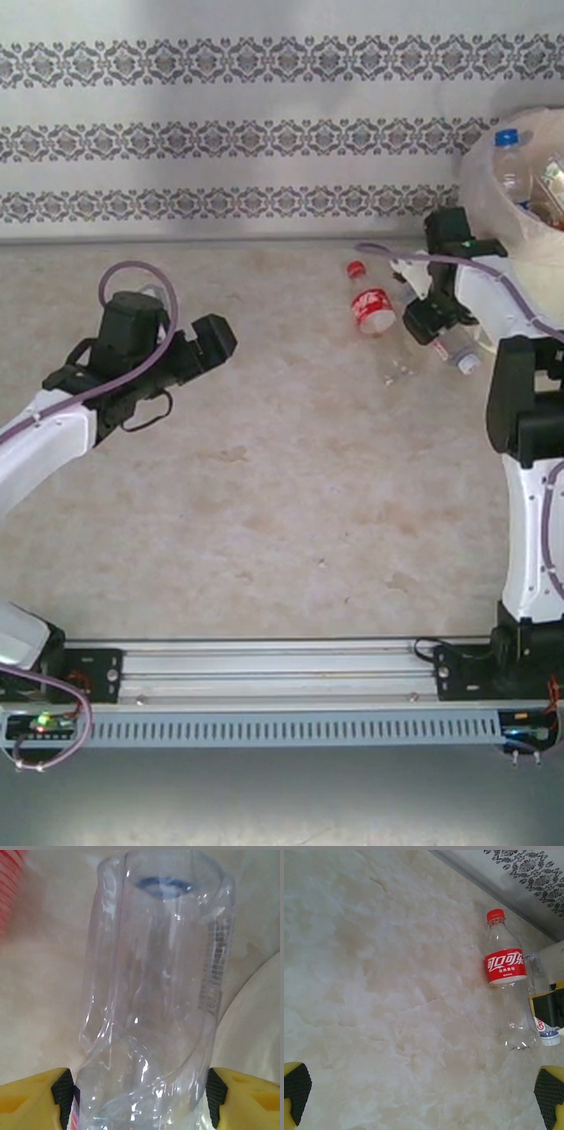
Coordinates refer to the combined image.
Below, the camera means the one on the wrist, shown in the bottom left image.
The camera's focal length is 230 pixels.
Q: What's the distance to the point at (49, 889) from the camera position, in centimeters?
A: ~10.3 cm
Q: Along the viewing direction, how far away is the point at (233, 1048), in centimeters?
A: ~12.5 cm
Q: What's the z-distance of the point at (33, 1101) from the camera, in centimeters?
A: ~6.5 cm
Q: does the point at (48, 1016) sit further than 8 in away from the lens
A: nope
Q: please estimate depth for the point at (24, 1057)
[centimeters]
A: ~11.3 cm
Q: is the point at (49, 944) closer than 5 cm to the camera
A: nope
